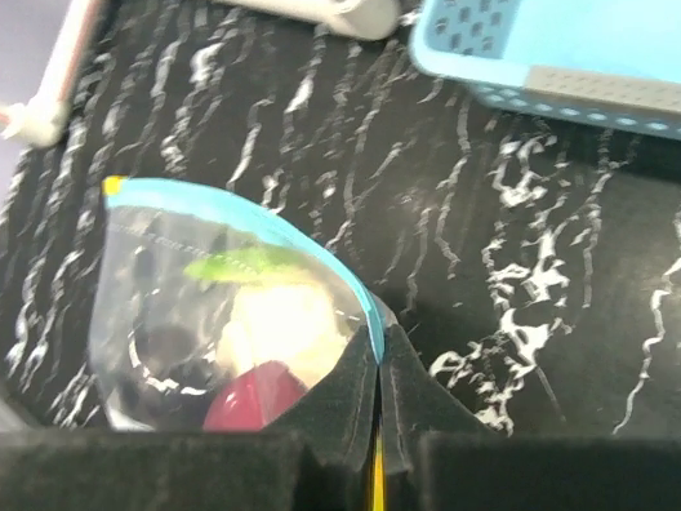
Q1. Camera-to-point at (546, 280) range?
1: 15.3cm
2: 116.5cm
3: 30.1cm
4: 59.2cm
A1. 3

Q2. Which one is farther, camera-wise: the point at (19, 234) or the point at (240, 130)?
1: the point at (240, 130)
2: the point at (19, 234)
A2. 2

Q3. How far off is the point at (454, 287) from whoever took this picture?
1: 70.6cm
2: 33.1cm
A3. 2

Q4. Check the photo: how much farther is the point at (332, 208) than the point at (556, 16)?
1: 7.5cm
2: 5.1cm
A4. 1

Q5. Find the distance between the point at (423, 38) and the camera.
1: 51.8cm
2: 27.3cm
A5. 2

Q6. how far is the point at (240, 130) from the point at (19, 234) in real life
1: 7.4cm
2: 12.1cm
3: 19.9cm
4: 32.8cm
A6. 4

